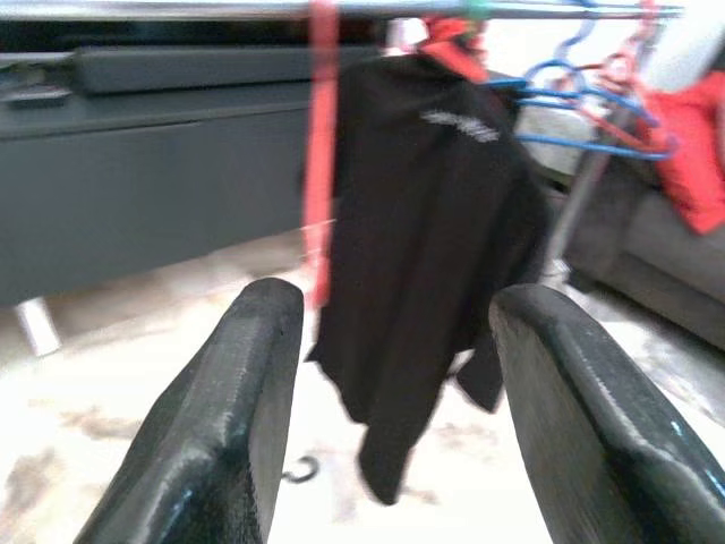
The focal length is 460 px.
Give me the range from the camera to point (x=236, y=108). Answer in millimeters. About 921 millimeters
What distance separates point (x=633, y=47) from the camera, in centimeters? About 81.6 centimeters
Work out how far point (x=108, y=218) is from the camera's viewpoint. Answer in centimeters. About 90.2 centimeters
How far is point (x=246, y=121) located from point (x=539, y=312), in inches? About 38.2 inches
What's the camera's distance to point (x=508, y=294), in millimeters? About 98 millimeters
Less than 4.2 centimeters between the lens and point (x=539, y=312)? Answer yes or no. No
